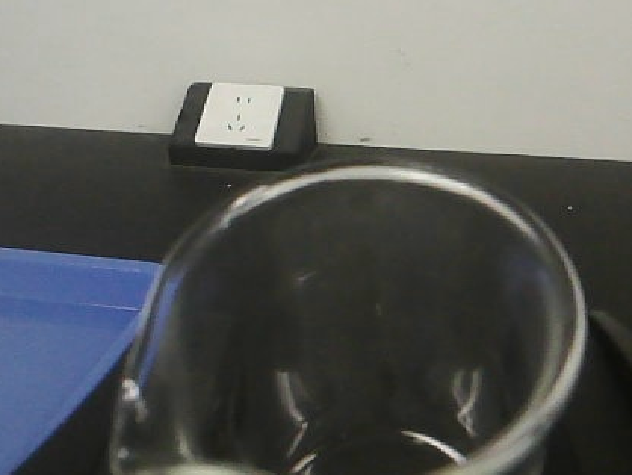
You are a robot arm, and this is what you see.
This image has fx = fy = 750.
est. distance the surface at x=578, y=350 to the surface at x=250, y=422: 51 mm
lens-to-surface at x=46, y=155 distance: 868 mm
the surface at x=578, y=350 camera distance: 94 mm
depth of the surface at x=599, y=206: 712 mm
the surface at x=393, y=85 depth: 835 mm
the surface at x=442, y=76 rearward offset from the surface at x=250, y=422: 699 mm
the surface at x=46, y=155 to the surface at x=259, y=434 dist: 814 mm
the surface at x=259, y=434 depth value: 119 mm
